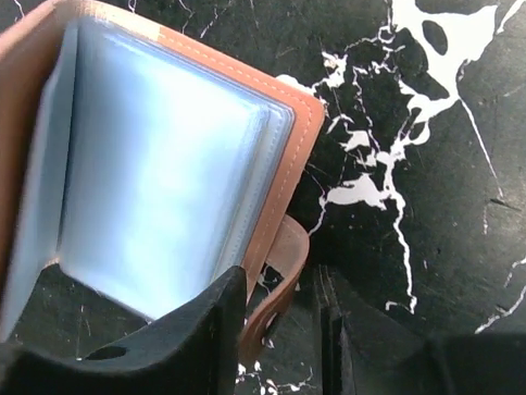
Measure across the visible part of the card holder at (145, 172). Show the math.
Physical size ≈ 10.7 cm
Opposite edges: (124, 305), (144, 19)
Size in the image = √((144 − 124)² + (305 − 19)²) = 287 px
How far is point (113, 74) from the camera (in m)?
0.132
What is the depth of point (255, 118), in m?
0.127
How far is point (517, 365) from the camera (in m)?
0.033
